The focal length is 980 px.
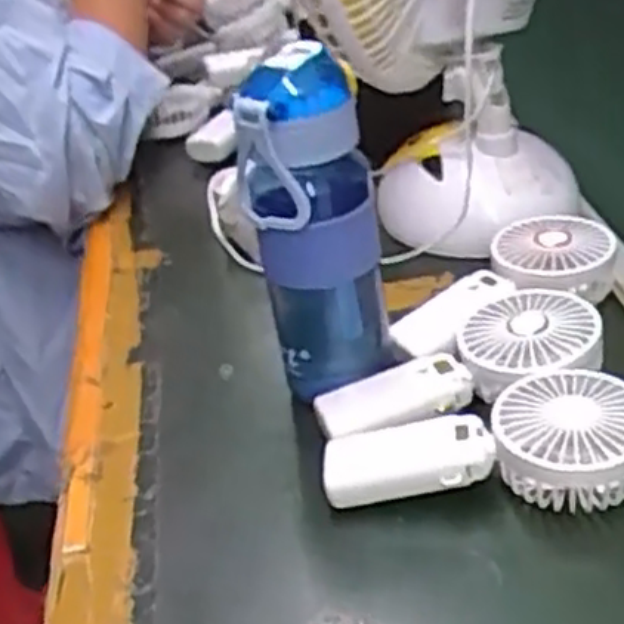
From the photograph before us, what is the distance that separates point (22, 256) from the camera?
992mm

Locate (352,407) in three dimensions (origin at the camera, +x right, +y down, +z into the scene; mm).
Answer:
(25, 59, 603)

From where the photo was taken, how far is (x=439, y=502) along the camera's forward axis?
0.546 meters

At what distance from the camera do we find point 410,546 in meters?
0.540

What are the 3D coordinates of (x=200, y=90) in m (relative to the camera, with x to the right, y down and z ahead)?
(-0.122, -0.242, 1.098)

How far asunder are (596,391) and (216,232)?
42.6 centimetres

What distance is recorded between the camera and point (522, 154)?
2.524 feet

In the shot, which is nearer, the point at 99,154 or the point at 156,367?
the point at 156,367

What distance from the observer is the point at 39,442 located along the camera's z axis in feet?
3.462

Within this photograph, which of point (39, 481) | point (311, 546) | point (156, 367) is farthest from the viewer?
point (39, 481)

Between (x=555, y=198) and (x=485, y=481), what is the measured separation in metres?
0.318

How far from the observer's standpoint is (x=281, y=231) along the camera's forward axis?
0.569m

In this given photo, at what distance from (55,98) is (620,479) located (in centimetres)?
61.2

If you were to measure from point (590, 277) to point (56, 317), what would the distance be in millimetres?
558

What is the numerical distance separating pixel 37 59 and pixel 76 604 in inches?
21.07

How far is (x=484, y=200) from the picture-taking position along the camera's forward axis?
0.789 m

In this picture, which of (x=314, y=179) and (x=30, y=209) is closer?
(x=314, y=179)

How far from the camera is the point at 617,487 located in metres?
0.526

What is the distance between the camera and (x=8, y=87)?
880 mm

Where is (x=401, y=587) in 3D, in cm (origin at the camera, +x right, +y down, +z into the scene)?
(4.8, 14.7, 51.7)

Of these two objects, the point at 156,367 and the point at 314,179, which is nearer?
the point at 314,179

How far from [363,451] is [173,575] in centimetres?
12.6

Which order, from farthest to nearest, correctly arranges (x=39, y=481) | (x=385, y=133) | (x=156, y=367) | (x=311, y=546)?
(x=39, y=481) > (x=385, y=133) > (x=156, y=367) > (x=311, y=546)
